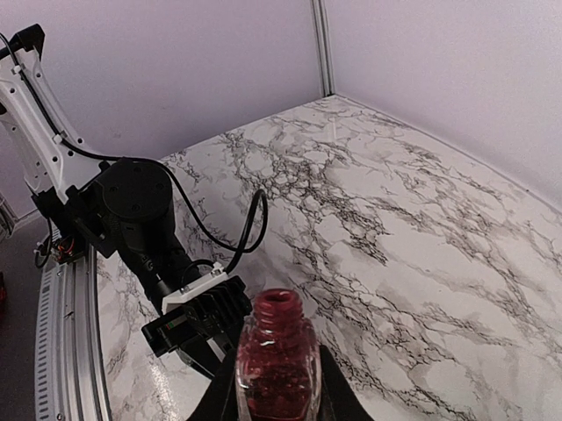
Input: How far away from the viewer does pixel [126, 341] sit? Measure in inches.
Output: 13.2 in.
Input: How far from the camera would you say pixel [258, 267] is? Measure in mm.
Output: 401 mm.
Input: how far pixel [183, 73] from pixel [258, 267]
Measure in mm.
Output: 548 mm.
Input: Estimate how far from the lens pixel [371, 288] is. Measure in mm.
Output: 344 mm.
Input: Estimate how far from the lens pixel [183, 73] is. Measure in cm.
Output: 68.8 cm.
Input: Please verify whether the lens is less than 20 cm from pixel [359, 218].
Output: No.
